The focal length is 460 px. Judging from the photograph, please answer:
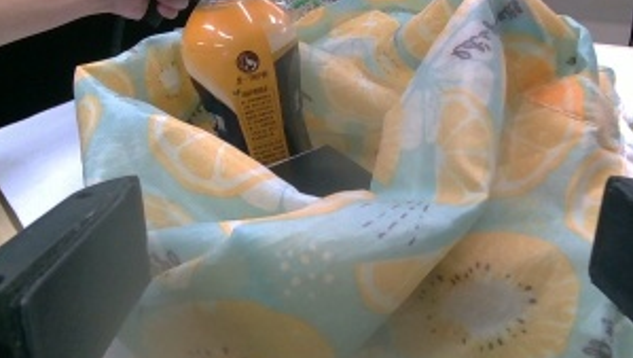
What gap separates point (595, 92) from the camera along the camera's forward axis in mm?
131

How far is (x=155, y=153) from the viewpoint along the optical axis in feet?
0.433

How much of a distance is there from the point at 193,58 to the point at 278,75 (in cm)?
4.2

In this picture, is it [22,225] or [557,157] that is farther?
[22,225]

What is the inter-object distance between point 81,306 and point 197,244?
3.0 cm

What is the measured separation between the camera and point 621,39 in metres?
1.315

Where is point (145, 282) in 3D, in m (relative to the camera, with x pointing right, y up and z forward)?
(-0.033, -0.020, 0.090)

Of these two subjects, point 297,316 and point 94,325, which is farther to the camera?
point 297,316

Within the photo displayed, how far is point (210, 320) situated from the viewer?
0.102 metres

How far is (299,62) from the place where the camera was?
242mm

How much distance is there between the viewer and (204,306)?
0.101 meters

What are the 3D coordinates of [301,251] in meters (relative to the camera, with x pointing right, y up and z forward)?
(-0.003, -0.014, 0.093)

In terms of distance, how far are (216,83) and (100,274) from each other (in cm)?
16.4

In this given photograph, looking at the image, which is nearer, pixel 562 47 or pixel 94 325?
pixel 94 325

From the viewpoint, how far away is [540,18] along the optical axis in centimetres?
12.8

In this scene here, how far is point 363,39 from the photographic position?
25.1 centimetres

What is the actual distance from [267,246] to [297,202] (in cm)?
2.3

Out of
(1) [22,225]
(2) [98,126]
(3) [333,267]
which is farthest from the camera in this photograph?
(1) [22,225]

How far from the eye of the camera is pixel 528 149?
13.3 centimetres

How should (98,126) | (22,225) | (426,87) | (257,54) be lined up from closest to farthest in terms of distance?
(426,87)
(98,126)
(257,54)
(22,225)

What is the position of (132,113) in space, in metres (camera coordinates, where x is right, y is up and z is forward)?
(-0.057, 0.020, 0.143)

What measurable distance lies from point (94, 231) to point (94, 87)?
11.9 centimetres

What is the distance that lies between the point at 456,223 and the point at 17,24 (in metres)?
0.484
